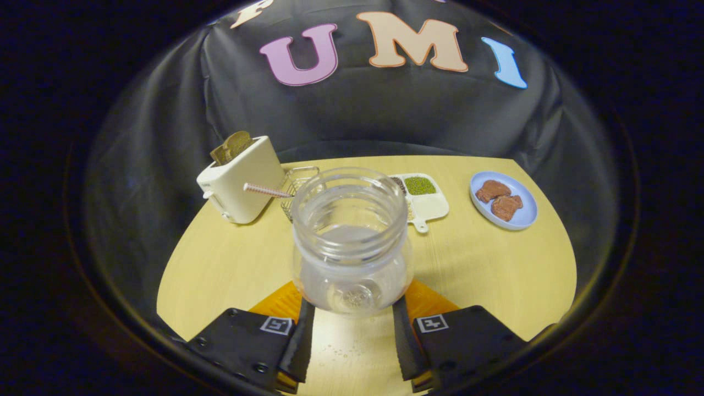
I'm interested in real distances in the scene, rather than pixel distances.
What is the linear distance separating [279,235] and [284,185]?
197 mm

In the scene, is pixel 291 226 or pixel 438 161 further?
pixel 438 161

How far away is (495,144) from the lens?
0.510 m

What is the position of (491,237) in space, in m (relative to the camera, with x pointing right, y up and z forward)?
(0.266, -0.074, 0.274)

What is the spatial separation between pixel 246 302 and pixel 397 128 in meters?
0.729

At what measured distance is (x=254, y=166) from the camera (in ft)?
1.235

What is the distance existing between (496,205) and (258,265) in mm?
519

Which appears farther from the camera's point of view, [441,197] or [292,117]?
[292,117]

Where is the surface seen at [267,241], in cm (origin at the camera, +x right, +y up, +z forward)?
(-18.6, -8.7, 34.2)

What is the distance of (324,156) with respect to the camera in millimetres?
747

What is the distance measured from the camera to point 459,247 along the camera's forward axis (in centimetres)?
27.7

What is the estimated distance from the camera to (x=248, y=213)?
14.45 inches

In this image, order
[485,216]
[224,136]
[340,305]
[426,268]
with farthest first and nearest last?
[224,136]
[485,216]
[426,268]
[340,305]

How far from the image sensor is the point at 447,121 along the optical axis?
52.3 centimetres

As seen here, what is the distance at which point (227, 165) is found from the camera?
30.3 cm

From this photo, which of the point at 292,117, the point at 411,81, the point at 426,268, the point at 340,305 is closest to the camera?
the point at 340,305

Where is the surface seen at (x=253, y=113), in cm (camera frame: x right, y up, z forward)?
(-45.9, 46.9, 61.0)

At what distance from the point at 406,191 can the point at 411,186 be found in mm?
28

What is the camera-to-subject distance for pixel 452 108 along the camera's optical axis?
47.8 cm

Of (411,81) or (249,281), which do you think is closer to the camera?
(249,281)

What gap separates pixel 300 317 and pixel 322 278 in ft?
0.103

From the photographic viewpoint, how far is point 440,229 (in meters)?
0.312

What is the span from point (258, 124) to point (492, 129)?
975 mm
